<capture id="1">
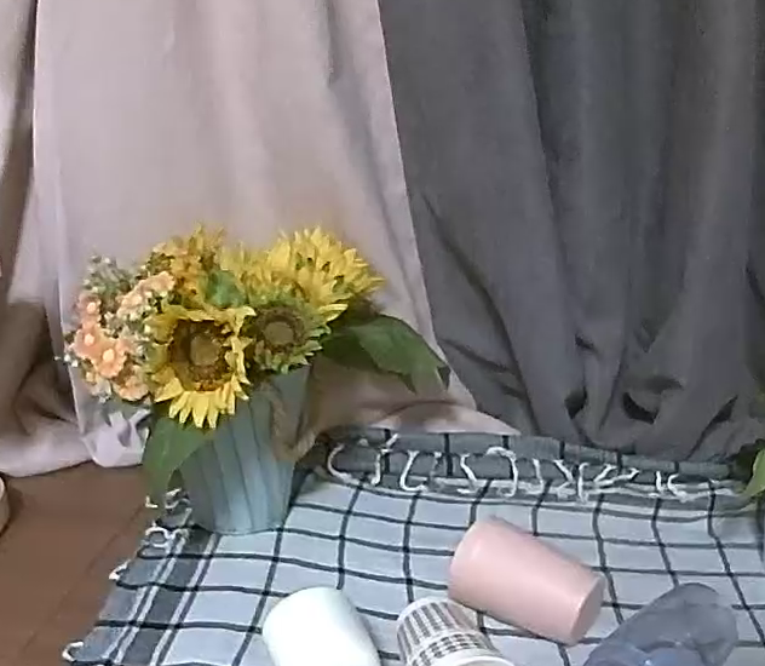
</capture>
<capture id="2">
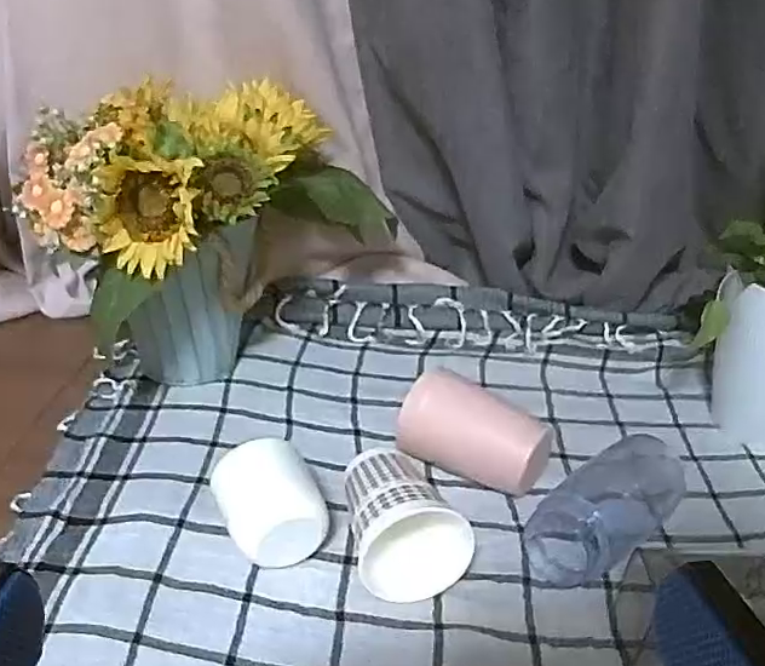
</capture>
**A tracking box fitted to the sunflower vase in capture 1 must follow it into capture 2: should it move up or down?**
Up

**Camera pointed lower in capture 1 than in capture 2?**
No

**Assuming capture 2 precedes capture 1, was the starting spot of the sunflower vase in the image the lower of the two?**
No

